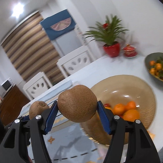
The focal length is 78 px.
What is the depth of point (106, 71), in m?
0.483
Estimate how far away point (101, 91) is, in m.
0.320
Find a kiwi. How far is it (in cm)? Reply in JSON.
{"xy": [77, 103], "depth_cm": 9.9}
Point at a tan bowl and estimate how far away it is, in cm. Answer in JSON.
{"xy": [143, 88], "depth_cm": 19.8}
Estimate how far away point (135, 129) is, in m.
0.051
